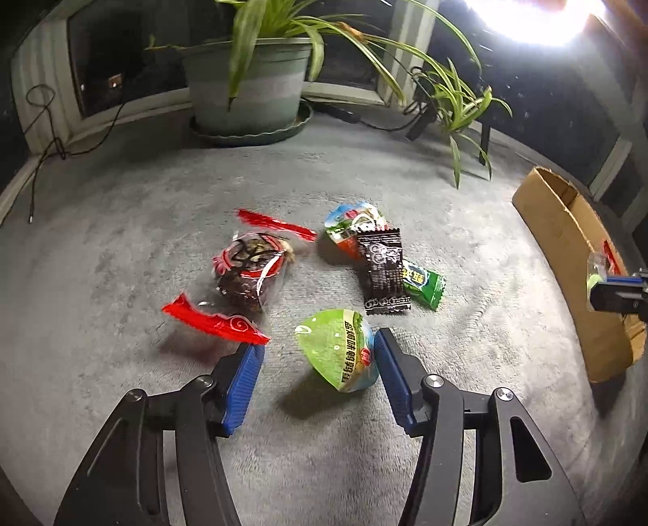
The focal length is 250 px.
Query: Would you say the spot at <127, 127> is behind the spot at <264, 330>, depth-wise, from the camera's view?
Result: Yes.
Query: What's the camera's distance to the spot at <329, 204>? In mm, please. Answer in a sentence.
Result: The distance between the camera and the spot at <329, 204> comes out to 191 mm.
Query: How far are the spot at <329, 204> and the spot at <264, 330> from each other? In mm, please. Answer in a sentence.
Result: The segment joining the spot at <329, 204> and the spot at <264, 330> has a length of 110 mm.
